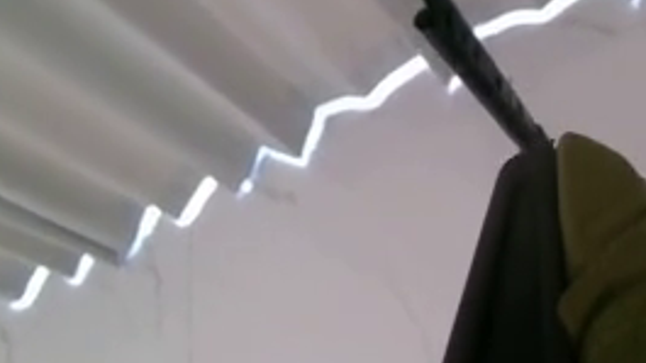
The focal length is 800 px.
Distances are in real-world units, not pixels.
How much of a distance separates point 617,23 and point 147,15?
86.7cm

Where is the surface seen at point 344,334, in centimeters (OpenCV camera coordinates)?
(4.6, 28.7, 150.1)

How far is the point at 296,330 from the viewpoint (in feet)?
5.158

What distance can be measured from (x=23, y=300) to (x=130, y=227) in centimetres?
36.6

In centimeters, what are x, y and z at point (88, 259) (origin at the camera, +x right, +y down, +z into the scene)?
(-53.0, 18.4, 200.0)

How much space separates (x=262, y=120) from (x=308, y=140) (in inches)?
4.72

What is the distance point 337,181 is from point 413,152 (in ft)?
0.588

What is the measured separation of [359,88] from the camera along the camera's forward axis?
1734 mm

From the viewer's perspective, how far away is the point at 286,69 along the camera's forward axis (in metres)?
1.681

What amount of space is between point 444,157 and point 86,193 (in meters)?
0.787

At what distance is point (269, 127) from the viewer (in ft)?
5.669

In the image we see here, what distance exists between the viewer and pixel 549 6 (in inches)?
61.85

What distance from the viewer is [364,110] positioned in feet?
5.657

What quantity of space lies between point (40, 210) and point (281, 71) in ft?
1.963

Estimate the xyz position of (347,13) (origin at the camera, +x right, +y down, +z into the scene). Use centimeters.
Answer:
(5.3, -32.6, 156.9)

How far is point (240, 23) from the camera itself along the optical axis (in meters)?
1.570

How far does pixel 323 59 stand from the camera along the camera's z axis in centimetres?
166.4

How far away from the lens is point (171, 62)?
157.1 centimetres
